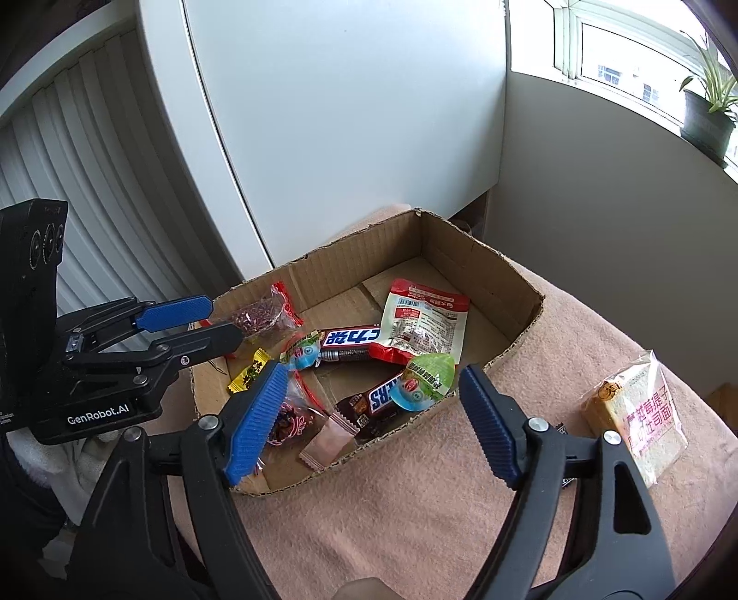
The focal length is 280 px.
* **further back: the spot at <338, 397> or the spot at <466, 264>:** the spot at <466, 264>
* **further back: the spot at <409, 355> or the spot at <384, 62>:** the spot at <384, 62>
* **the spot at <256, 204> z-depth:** 28.1 cm
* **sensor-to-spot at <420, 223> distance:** 29.0 cm
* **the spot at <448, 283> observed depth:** 28.6 cm
